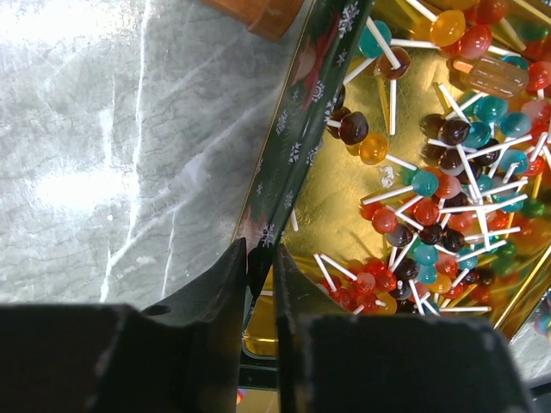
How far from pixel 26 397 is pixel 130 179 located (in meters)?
0.14

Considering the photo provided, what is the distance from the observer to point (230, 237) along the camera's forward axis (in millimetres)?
184

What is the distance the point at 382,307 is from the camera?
0.21 metres

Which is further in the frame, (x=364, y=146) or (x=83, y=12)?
(x=364, y=146)

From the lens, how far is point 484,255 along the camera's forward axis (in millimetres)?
219

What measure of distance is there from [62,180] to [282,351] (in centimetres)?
14.3

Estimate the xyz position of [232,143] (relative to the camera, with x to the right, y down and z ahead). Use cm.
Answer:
(-2.0, -3.1, 16.2)

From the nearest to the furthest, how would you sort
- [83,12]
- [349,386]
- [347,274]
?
[349,386], [83,12], [347,274]

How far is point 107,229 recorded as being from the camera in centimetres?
16.5

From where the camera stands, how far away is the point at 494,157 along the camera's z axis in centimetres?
18.3

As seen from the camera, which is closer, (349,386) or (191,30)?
(349,386)

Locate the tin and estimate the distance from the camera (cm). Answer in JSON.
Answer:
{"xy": [293, 146], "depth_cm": 12.1}

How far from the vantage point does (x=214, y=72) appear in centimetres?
14.7

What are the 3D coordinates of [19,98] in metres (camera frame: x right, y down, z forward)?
(-0.102, -0.044, 0.133)

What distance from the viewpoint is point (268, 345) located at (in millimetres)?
156

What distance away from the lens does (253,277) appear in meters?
0.13

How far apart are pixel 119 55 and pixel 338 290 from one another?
0.17 metres

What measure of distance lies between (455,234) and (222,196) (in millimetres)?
144
